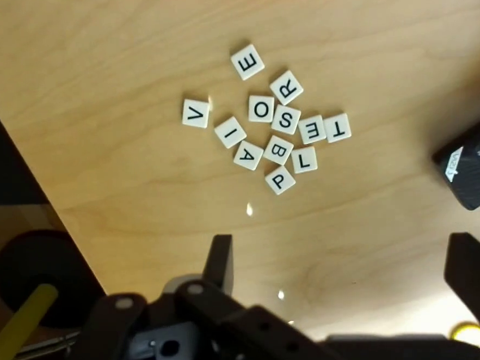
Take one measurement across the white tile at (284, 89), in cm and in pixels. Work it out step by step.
Real size ≈ 1.9 cm
Edges: (276, 96), (296, 80)
Size in pixels = sqrt((296 - 276)^2 + (96 - 80)^2) = 26 px
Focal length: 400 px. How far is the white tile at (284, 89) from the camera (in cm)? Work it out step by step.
Distance = focal length * real size / size in pixels = 400 * 1.9 / 26 = 29.2 cm
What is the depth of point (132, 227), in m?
0.336
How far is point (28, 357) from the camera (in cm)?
125.7
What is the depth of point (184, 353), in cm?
11.6
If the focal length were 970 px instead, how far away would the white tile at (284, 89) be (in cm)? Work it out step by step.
Distance = focal length * real size / size in pixels = 970 * 1.9 / 26 = 70.9 cm
